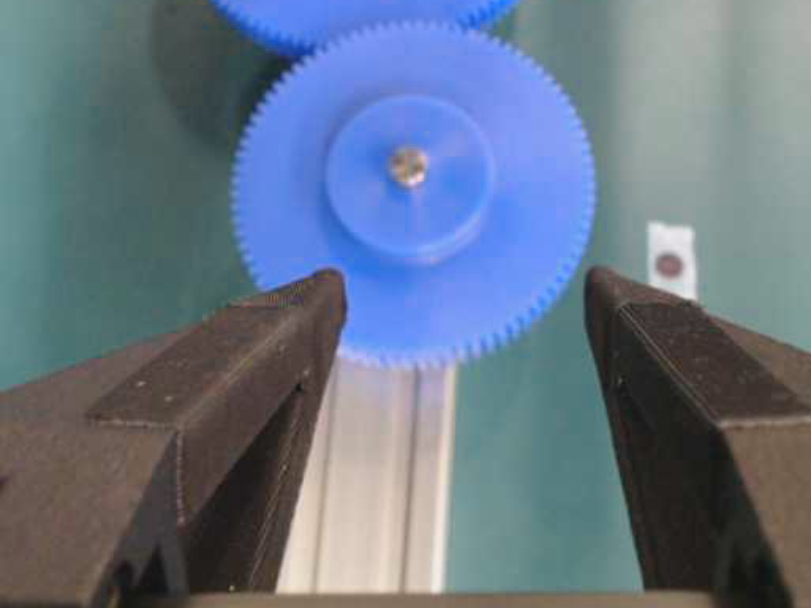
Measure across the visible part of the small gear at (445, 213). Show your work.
True size ≈ 12.1 cm
Endpoints: (280, 80), (553, 301)
Apparent size = sqrt((553 - 280)^2 + (301 - 80)^2) = 351 px
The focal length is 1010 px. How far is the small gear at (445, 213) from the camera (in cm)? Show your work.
Depth = focal length * true size / apparent size = 1010 * 12.1 / 351 = 34.8 cm
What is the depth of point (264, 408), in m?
0.127
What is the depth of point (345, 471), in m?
0.353
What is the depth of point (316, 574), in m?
0.340
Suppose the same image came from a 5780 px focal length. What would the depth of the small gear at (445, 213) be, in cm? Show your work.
Depth = focal length * true size / apparent size = 5780 * 12.1 / 351 = 199.3 cm
